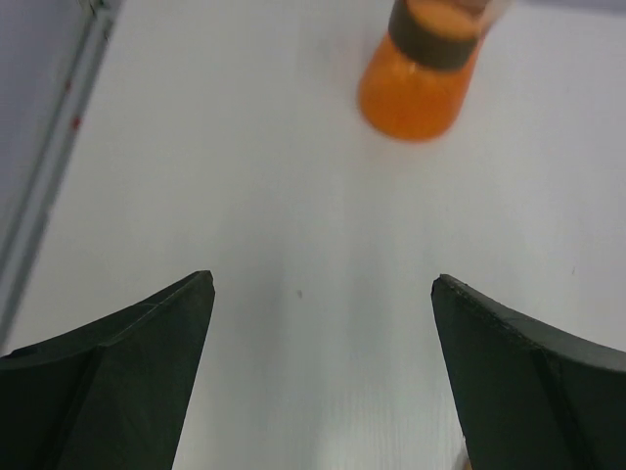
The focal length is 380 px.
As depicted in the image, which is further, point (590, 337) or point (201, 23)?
point (201, 23)

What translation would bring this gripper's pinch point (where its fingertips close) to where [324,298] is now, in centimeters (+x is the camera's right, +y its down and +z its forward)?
(0.3, 2.6, 12.5)

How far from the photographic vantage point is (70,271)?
0.878ft

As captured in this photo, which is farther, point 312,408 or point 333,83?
point 333,83

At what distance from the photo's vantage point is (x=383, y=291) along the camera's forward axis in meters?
0.279

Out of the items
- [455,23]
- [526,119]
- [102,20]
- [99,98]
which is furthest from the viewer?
[102,20]

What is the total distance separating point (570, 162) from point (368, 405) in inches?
10.57

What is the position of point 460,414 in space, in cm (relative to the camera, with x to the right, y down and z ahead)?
(4.5, 5.7, 12.0)

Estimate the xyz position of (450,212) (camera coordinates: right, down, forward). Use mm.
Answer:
(106, -18, 304)

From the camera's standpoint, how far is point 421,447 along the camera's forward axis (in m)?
0.245

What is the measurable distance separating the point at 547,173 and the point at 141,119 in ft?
1.132

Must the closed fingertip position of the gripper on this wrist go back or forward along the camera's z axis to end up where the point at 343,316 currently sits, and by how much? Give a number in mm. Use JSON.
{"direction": "forward", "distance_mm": 121}

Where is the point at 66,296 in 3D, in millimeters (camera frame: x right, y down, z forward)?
(-174, 42, 261)

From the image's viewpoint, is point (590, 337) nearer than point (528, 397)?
No

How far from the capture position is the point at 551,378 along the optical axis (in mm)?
71

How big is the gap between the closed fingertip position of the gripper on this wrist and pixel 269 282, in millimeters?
132

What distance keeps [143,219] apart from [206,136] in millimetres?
85

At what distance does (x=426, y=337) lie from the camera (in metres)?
0.269

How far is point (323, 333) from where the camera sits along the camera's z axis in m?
0.265

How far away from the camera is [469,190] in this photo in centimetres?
31.3

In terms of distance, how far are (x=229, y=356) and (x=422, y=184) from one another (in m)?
0.197

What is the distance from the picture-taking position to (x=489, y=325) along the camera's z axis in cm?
9.7

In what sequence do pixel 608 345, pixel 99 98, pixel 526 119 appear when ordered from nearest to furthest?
pixel 608 345 → pixel 99 98 → pixel 526 119

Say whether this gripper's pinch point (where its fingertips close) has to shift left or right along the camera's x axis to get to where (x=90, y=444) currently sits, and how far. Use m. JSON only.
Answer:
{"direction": "left", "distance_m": 0.046}

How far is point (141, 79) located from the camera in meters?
0.328

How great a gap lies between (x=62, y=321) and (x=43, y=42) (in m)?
0.271

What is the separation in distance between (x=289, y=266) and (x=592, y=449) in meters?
0.227
